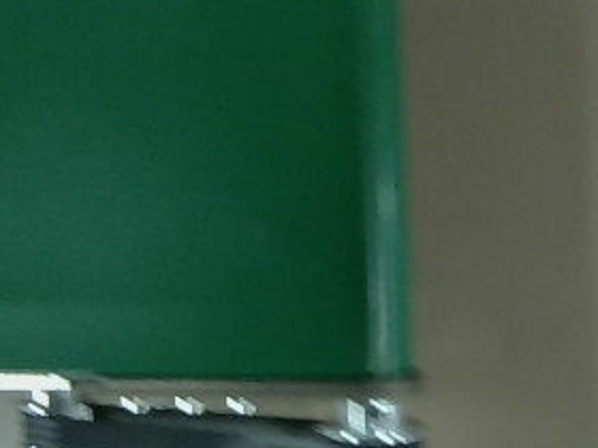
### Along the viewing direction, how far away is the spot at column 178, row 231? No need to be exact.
10 inches.

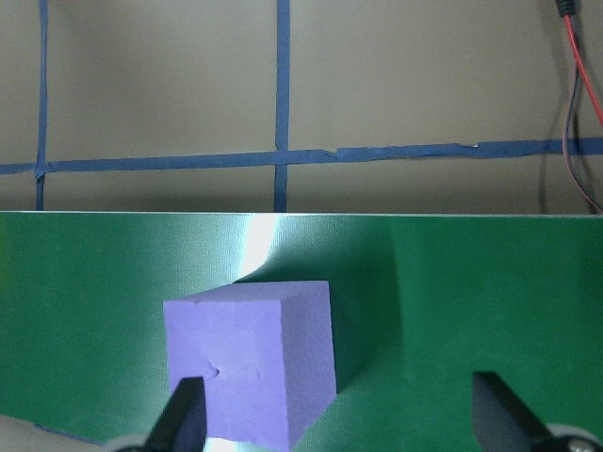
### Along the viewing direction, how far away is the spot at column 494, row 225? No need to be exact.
8 inches.

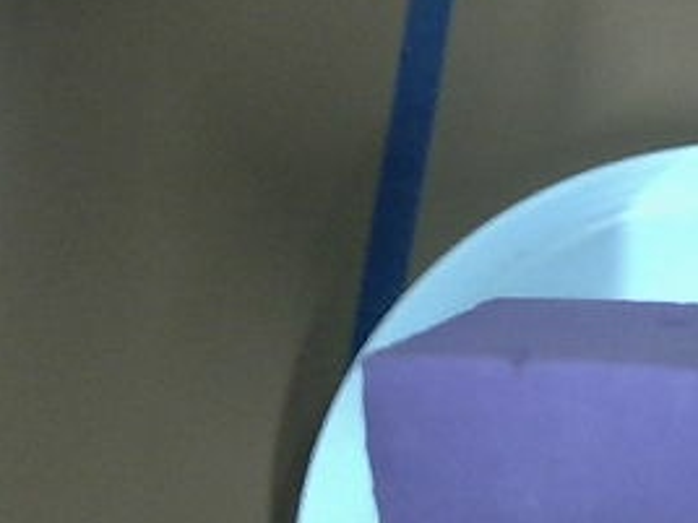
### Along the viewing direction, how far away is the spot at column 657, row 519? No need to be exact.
5 inches.

